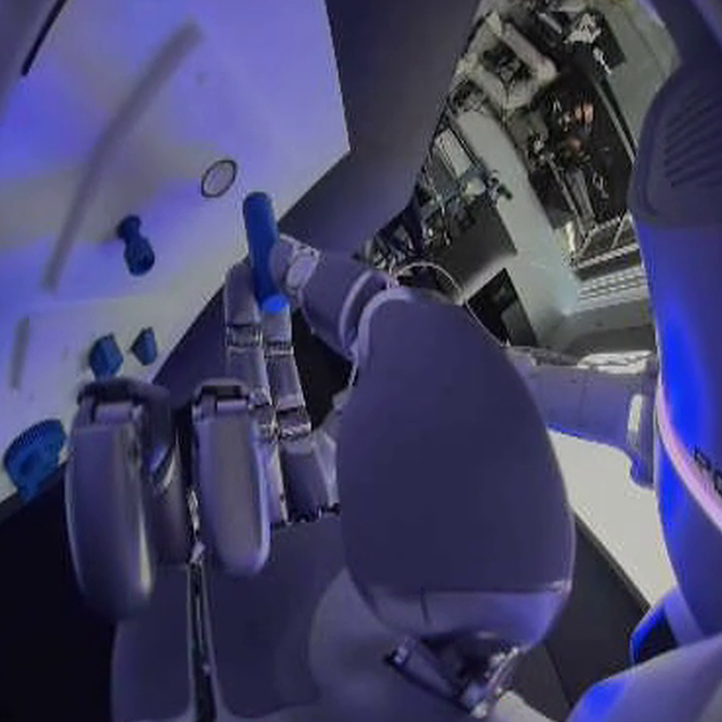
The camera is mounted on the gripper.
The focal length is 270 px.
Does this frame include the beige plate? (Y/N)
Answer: N
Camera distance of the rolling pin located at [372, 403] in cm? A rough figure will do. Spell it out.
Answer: not in the image
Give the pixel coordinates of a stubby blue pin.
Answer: [132, 251]
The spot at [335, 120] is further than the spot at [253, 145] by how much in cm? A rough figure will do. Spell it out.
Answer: four centimetres
